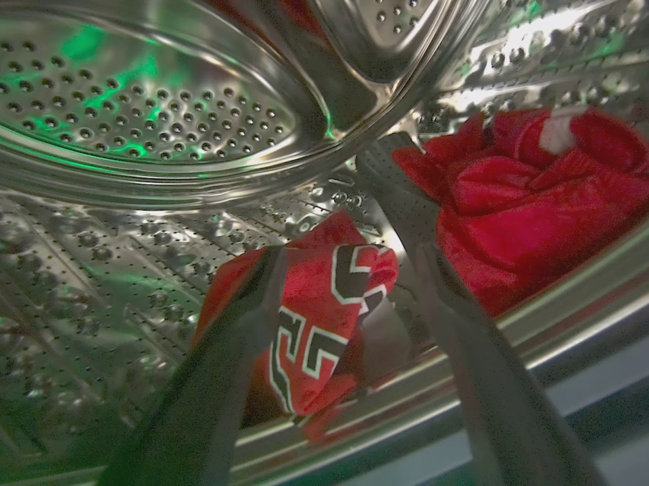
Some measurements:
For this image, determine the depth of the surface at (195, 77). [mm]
Approximately 310 mm.
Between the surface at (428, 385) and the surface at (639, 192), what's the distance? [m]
Looks like 0.138 m.
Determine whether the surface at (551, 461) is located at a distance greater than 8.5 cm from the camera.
No.
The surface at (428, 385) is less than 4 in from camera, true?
No.
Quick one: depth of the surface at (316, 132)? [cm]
The surface at (316, 132) sits about 36.9 cm away.
